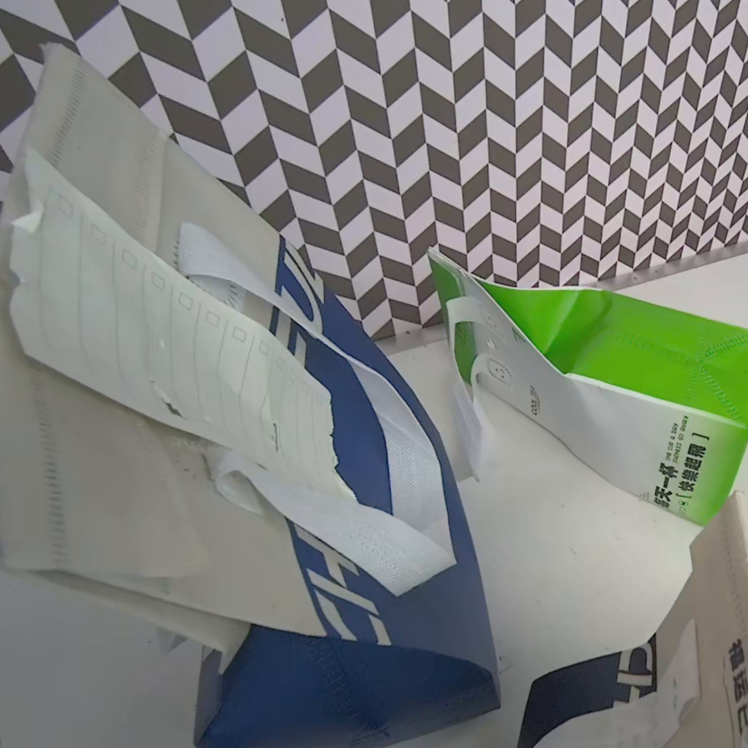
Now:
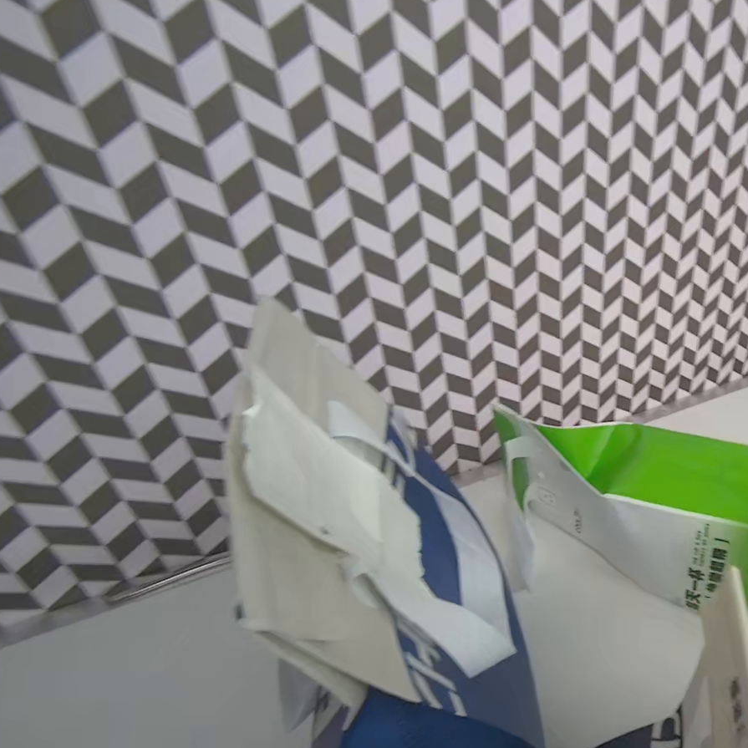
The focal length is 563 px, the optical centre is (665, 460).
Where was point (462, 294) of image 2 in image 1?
[386, 102]
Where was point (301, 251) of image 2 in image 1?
[148, 6]
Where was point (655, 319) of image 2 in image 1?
[630, 164]
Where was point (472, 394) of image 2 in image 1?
[406, 239]
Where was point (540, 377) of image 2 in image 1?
[490, 224]
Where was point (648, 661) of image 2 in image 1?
[609, 557]
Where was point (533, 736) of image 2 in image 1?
[481, 655]
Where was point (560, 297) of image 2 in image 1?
[515, 121]
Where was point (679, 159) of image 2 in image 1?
out of view
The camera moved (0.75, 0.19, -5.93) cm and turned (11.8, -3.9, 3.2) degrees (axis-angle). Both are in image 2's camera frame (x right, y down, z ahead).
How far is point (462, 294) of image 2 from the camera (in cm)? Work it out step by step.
Same point in image 1: (386, 102)
Lens distortion: small, but non-square pixels can throw off triangulation
Depth ~ 50.7 cm
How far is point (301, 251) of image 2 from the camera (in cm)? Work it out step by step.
Same point in image 1: (148, 6)
Lens distortion: small, but non-square pixels can throw off triangulation
Depth ~ 41.6 cm
